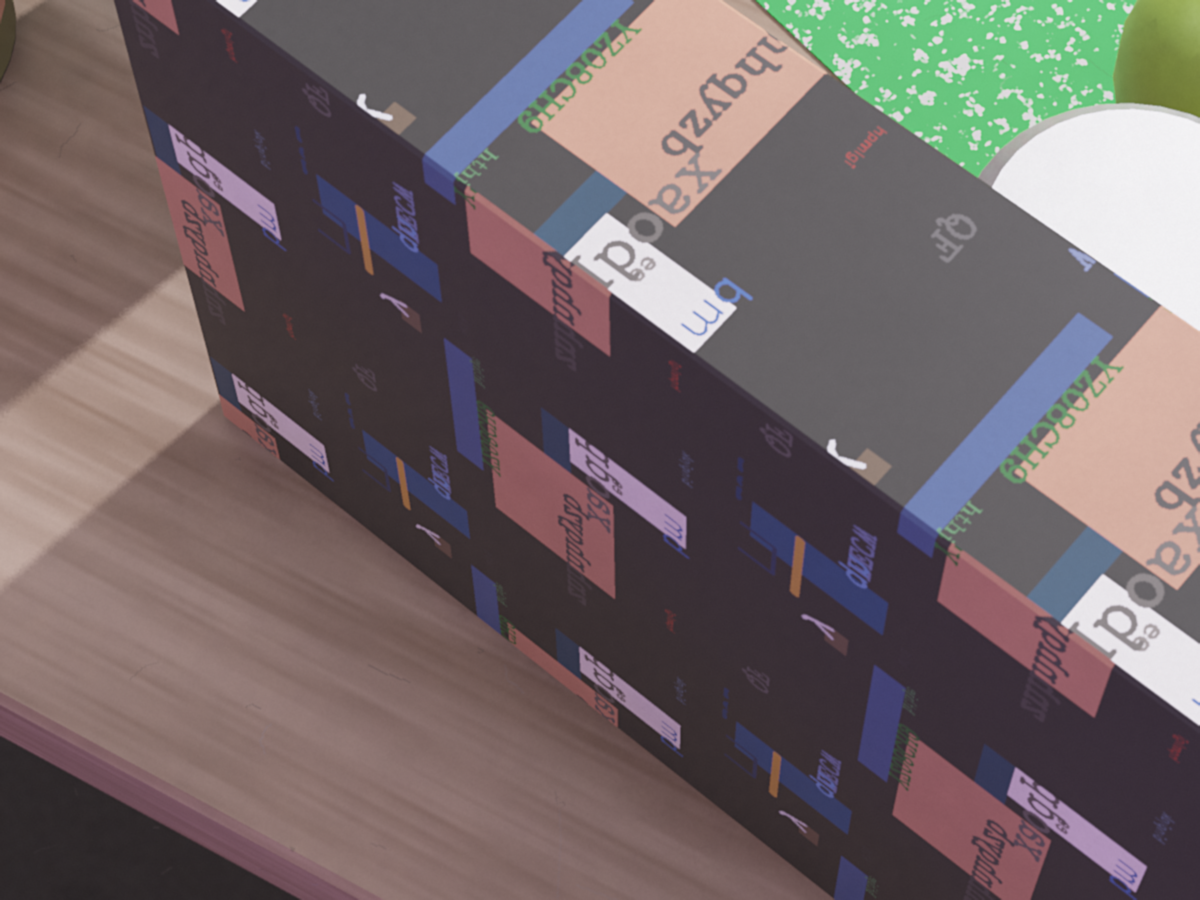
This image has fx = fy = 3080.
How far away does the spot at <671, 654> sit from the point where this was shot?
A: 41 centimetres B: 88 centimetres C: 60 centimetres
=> C
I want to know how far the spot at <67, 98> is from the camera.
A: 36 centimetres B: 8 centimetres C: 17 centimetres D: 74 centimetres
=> D
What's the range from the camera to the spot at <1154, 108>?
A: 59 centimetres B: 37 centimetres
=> A
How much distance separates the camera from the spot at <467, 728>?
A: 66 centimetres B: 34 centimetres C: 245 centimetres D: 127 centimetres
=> A
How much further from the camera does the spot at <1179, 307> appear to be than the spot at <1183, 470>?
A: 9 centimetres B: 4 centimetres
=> A
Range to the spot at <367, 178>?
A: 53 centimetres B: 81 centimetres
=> A
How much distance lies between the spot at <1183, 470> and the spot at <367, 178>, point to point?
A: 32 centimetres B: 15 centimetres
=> B
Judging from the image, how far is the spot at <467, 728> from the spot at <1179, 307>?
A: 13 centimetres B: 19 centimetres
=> B
